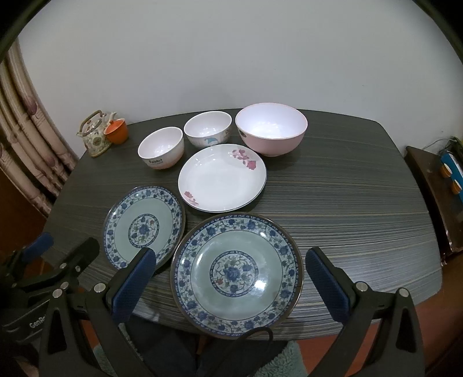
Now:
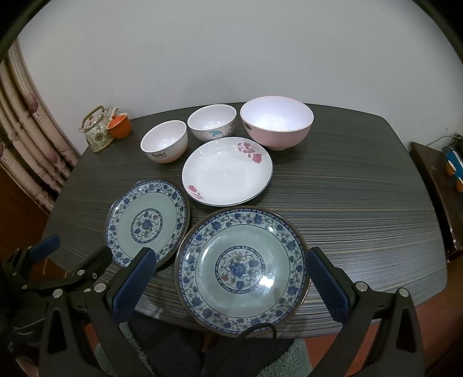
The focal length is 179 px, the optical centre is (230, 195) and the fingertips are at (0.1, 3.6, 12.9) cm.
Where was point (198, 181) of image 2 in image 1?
[193, 187]
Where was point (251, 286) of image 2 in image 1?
[245, 290]
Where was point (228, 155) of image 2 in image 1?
[223, 162]
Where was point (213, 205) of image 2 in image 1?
[208, 211]
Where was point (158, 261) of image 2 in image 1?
[156, 263]
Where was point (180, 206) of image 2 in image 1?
[176, 211]
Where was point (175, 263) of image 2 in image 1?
[171, 267]
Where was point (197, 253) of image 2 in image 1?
[192, 257]
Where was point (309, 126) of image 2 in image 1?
[303, 133]
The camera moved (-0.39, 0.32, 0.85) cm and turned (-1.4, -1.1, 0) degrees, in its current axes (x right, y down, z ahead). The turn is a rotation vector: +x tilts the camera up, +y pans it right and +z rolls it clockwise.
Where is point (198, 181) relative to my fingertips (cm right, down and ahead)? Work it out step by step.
Same point in image 1: (193, 187)
Lens distortion: small
With the camera's turn undone = (193, 187) rotated by (1.4, 1.1, 0) degrees = (197, 183)
Shift in y = 183 - 181 = 2 px, too small to triangulate
Depth: about 33.8 cm
Right of the camera: about -6.1 cm
Down from the camera: about -2.8 cm
From the fingertips = (right, down, depth) - fingertips = (-6.1, -2.8, 33.8) - (0.1, 3.6, 12.9) = (-6.2, -6.4, 20.9) cm
Is that point where the fingertips would close? no
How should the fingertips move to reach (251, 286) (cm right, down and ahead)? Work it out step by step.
Same point in image 1: (245, 290)
Lens distortion: too large to triangulate
Depth: about 22.4 cm
Right of the camera: about 3.0 cm
Down from the camera: about 12.6 cm
From the fingertips = (right, down, depth) - fingertips = (3.0, 12.6, 22.4) - (0.1, 3.6, 12.9) = (2.9, 9.0, 9.5) cm
Is that point where the fingertips would close? no
